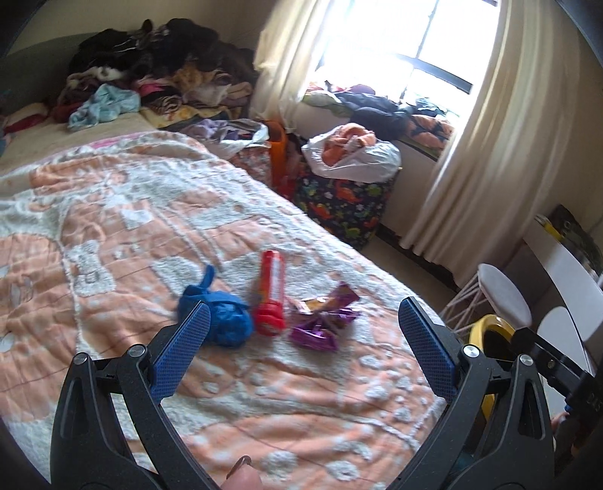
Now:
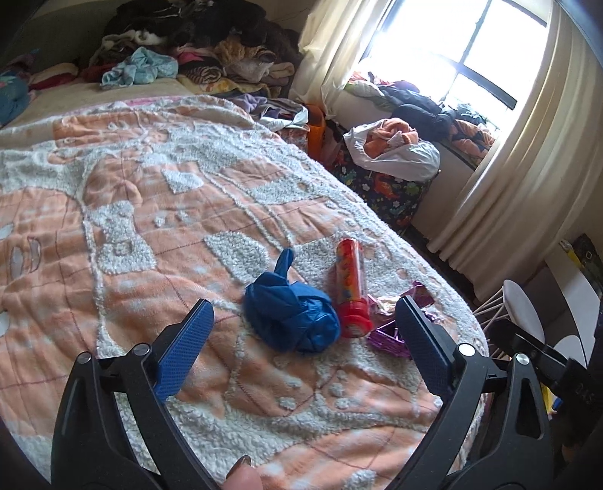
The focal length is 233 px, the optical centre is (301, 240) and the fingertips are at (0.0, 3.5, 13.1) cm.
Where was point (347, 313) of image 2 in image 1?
[259, 313]
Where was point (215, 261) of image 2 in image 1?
[158, 281]
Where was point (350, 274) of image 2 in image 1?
[264, 281]
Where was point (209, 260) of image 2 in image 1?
[153, 280]
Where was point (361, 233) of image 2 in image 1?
[290, 243]
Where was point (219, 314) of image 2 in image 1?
[158, 319]
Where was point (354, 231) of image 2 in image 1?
[282, 242]
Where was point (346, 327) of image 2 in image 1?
[260, 326]
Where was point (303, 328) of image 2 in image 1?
[214, 326]
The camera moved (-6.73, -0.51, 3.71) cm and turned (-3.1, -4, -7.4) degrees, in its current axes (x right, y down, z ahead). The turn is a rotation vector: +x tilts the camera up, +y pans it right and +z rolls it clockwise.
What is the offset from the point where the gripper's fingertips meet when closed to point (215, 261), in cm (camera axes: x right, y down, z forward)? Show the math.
Match in image 1: (158, 281)
Lens distortion: too large to triangulate
Depth by eye: about 18.1 cm
Right of the camera: about -7.0 cm
Down from the camera: about 1.8 cm
From the fingertips = (right, down, depth) - fingertips = (-7.0, 1.8, 18.1) - (0.0, 3.5, 13.1) = (-7.0, -1.7, 5.0) cm
Would closing now pinch that exact spot? no
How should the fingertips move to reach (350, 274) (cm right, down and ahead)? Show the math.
Match in image 1: (264, 281)
Lens distortion: small
With the camera's turn undone = (264, 281) rotated by (3.1, 4, 7.4) degrees = (277, 264)
Parallax in x = 277 - 350 = -73 px
Pixels from centre = 277 - 301 = -24 px
Depth = (focal length * move right - pixels from centre * move ahead) / parallax = (233 * (-6.73) - (-24) * 3.71) / (-73) = (-1568.09 - (-89.04)) / (-73) = -1479.05 / (-73) = 20.3 cm
Right of the camera: about 4.4 cm
Down from the camera: about 3.1 cm
From the fingertips = (right, down, depth) - fingertips = (4.4, 3.1, 20.3) - (0.0, 3.5, 13.1) = (4.4, -0.4, 7.2) cm
Would closing now pinch that exact spot? no
